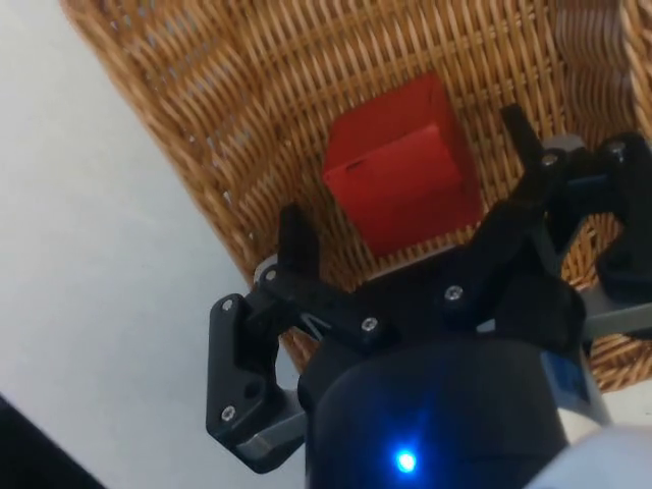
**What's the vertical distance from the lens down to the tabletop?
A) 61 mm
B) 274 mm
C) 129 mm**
B

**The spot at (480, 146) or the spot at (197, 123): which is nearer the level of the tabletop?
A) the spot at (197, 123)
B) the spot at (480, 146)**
B

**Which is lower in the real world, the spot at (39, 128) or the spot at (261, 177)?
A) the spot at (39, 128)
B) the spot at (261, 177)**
A

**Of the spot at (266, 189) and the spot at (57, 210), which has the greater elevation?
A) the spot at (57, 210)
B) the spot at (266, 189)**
B

